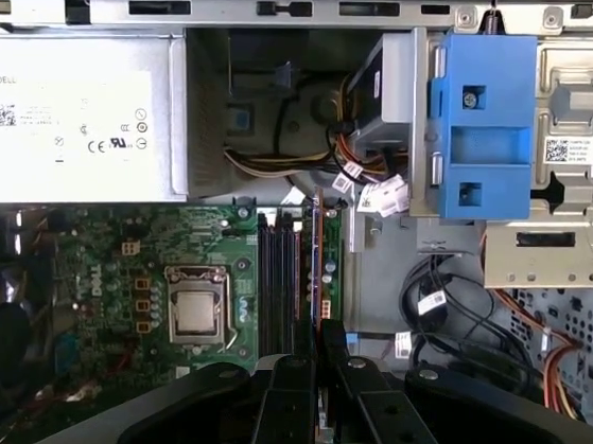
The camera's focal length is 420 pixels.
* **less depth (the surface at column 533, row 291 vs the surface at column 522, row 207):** the surface at column 522, row 207
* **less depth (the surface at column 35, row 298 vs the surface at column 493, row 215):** the surface at column 493, row 215
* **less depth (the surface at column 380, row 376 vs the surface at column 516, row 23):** the surface at column 380, row 376
